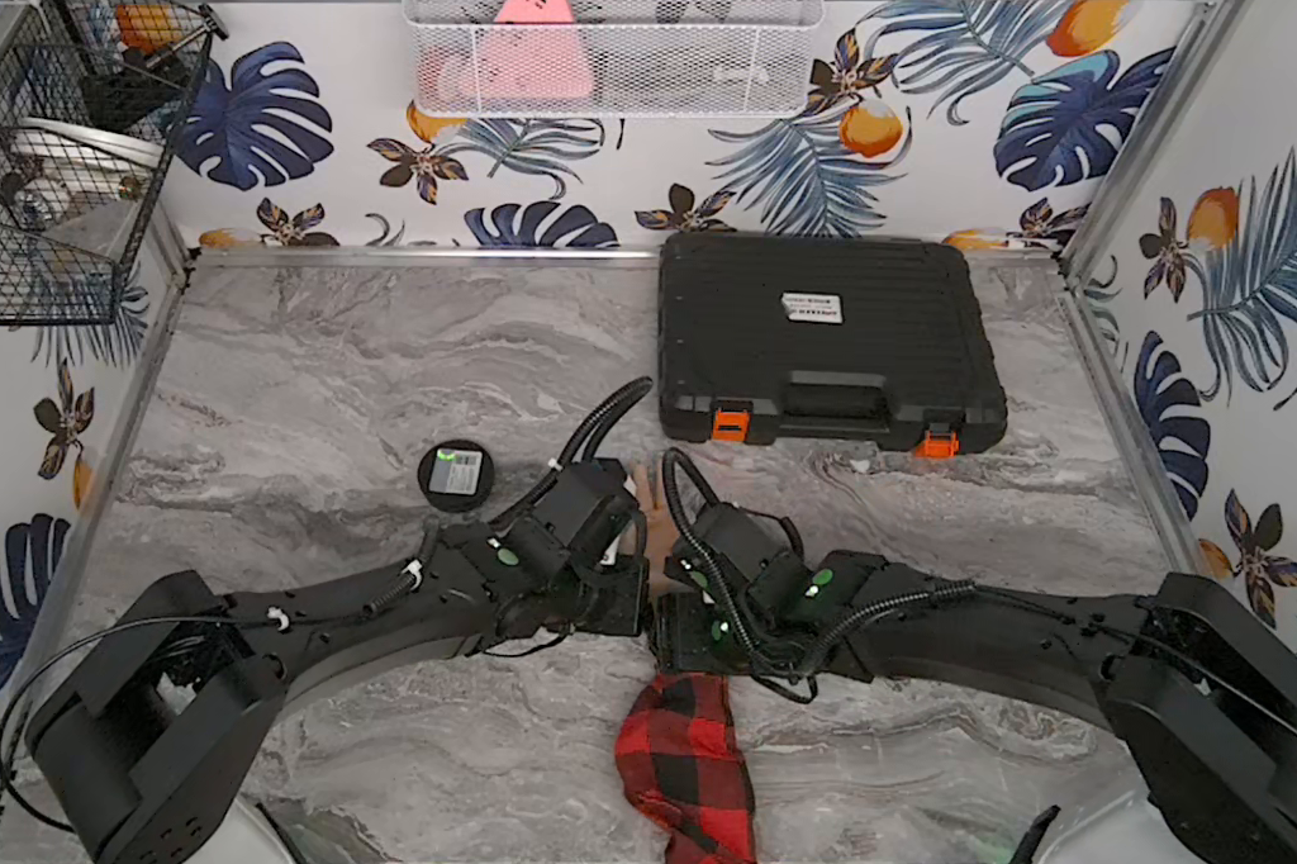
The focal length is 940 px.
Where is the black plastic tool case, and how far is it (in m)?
(859, 341), 1.065 m
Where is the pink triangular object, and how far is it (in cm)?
(533, 53), 88.9 cm
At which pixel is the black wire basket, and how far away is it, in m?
(22, 190), 0.852 m
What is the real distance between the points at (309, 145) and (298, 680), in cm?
82.0
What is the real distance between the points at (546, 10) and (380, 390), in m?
0.469
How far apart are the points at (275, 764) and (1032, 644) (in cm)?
64.9
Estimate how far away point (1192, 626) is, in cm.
49.4
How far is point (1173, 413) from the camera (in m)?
1.089
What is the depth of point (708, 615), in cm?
79.3
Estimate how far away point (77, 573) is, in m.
1.013
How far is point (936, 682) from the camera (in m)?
0.586
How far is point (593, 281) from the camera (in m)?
1.217
